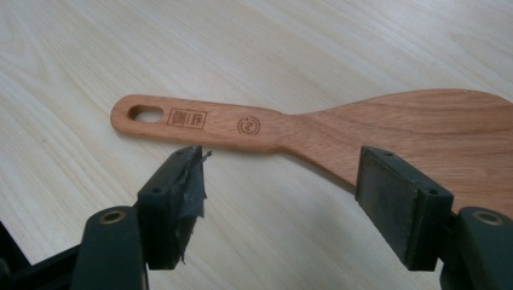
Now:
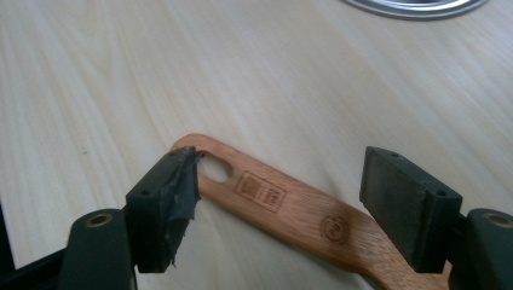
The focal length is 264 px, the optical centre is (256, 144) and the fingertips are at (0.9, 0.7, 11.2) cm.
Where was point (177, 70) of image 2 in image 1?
[103, 59]
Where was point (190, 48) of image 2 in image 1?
[109, 40]
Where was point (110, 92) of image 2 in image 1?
[52, 90]
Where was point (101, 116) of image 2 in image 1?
[49, 110]
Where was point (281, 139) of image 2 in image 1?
[198, 82]
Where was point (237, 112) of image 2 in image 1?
[159, 74]
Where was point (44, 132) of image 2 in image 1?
[4, 136]
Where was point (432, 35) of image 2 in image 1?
out of view
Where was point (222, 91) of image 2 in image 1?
[143, 63]
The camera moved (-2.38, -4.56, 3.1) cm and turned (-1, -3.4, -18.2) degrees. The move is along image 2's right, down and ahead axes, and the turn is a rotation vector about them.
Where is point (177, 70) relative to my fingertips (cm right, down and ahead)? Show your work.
Same point in image 1: (103, 59)
Lens distortion: small
With the camera's turn undone = (103, 59) rotated by (1, 3.4, 18.2) degrees = (156, 16)
Shift in y = 16 - 70 = -54 px
Pixels from centre = 16 - 144 = -128 px
Depth = (focal length * move down - pixels from centre * move ahead) / shift = (264 * (-4.56) - (-128) * 3.1) / (-54) = (-1203.84 - (-396.8)) / (-54) = -807.04 / (-54) = 14.9 cm
Right of the camera = (x - centre x) * depth / focal length = (177 - 256) * 14.9 / 264 = -4.5 cm
Down from the camera = (y - centre y) * depth / focal length = (70 - 144) * 14.9 / 264 = -4.2 cm
Offset = (right, down, depth) - fingertips = (-4.5, -4.2, 14.9) - (0.9, 0.7, 11.2) = (-5.4, -4.9, 3.7) cm
Between the fingers? no
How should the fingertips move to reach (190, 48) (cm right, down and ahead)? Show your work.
Same point in image 1: (109, 40)
Lens distortion: small
With the camera's turn undone = (109, 40) rotated by (1, 3.4, 18.2) degrees = (167, 0)
Shift in y = 0 - 48 = -48 px
Pixels from centre = 0 - 144 = -144 px
Depth = (focal length * move down - pixels from centre * move ahead) / shift = (264 * (-4.56) - (-144) * 3.1) / (-48) = (-1203.84 - (-446.4)) / (-48) = -757.44 / (-48) = 15.8 cm
Right of the camera = (x - centre x) * depth / focal length = (190 - 256) * 15.8 / 264 = -3.9 cm
Down from the camera = (y - centre y) * depth / focal length = (48 - 144) * 15.8 / 264 = -5.7 cm
Offset = (right, down, depth) - fingertips = (-3.9, -5.7, 15.8) - (0.9, 0.7, 11.2) = (-4.8, -6.4, 4.6) cm
Between the fingers? no
